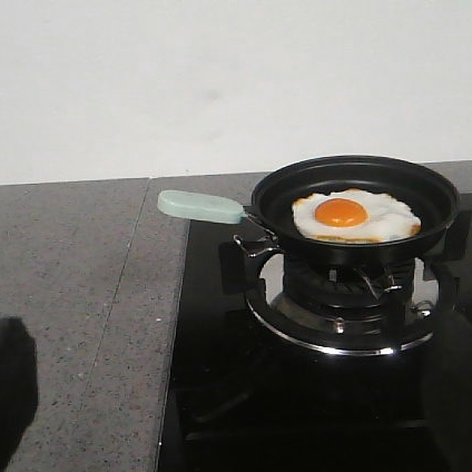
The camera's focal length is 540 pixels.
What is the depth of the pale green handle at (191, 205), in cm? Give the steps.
True span: about 6.4 cm
Edges: (158, 201), (244, 213)
Span in pixels = sqrt((244 - 158)^2 + (213 - 201)^2) = 87 px
Depth = focal length * true span / span in pixels = 540 * 6.4 / 87 = 39.7 cm
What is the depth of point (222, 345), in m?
0.429
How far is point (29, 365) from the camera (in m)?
0.092
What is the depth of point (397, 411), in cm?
36.5
